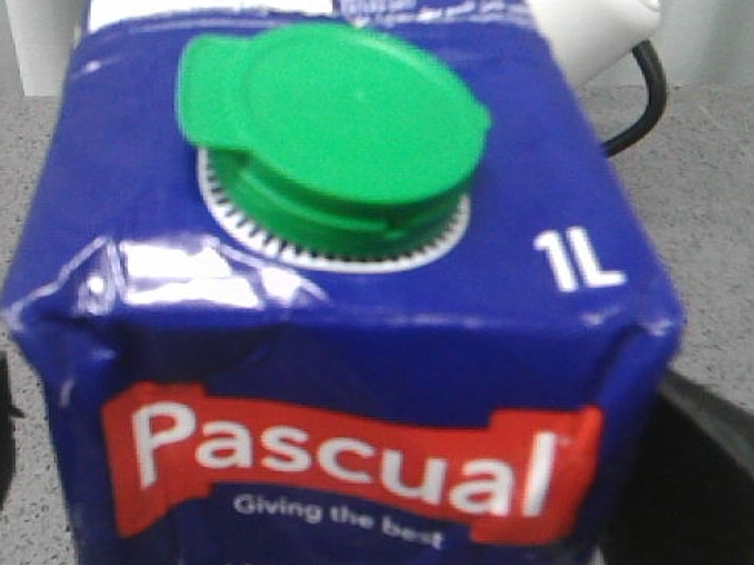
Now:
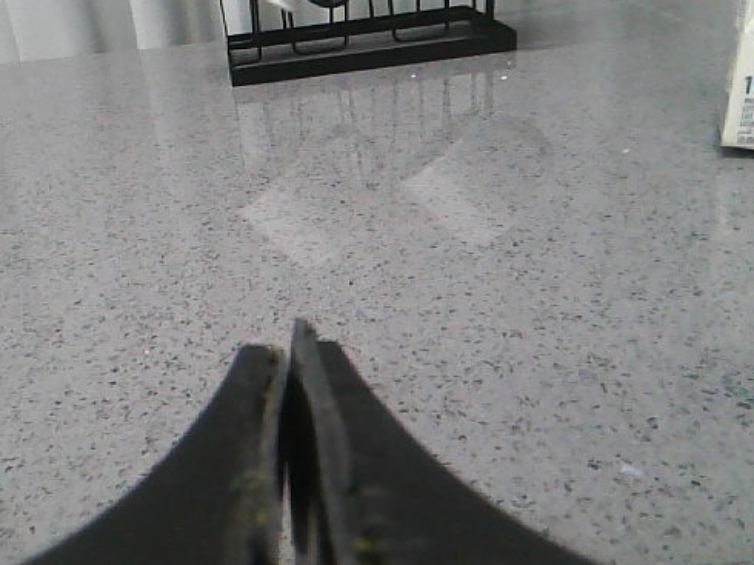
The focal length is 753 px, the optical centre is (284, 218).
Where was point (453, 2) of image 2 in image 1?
hidden
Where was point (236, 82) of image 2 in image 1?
hidden
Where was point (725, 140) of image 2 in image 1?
out of view
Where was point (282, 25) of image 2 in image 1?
hidden
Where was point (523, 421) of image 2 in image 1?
out of view
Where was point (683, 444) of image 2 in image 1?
out of view
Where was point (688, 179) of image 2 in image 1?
out of view
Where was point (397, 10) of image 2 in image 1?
hidden
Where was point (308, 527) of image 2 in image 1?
on the gripper
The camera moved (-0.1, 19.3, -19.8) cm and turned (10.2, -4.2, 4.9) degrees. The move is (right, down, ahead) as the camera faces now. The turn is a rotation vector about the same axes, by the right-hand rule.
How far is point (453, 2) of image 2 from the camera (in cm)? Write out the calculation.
Same point in image 1: hidden, so can't triangulate
Estimated depth ≈ 76.0 cm
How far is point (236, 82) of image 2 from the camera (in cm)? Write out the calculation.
Same point in image 1: hidden, so can't triangulate
Estimated depth ≈ 58.3 cm
